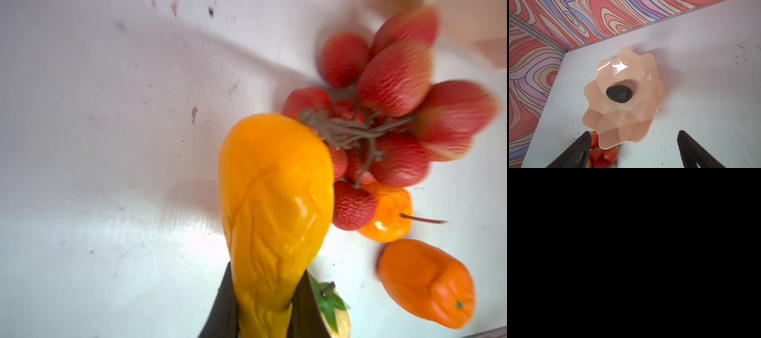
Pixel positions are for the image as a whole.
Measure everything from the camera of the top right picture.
- Which one is the hand closer to, the fruit bowl @ (635, 69) or the black avocado @ (619, 93)? Tell me briefly.
- The nearer one: the black avocado.
